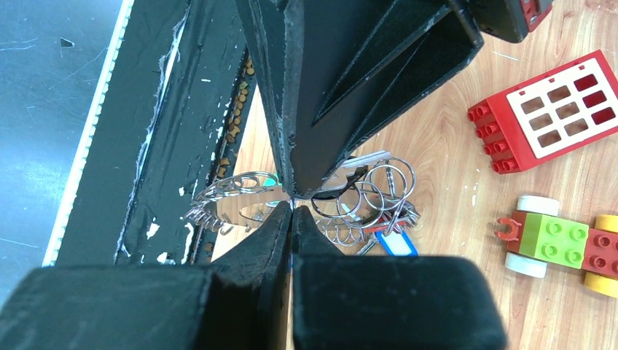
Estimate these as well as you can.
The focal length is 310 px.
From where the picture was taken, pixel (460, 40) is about 9.1 centimeters away.
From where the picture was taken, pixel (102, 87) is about 29.3 centimeters away.
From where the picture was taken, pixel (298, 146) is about 10.1 centimeters away.
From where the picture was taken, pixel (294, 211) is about 13.5 centimeters away.
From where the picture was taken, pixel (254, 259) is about 8.2 centimeters away.
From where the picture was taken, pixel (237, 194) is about 15.9 centimeters away.
